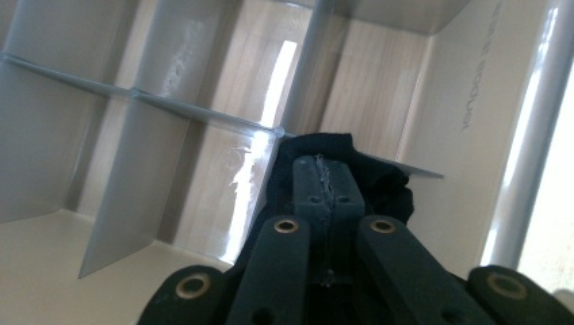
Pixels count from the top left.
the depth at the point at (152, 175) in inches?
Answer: 5.5 inches
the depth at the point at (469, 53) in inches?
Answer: 4.5 inches
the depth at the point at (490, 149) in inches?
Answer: 3.2 inches
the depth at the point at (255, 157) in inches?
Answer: 6.3 inches
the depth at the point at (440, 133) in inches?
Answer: 4.6 inches
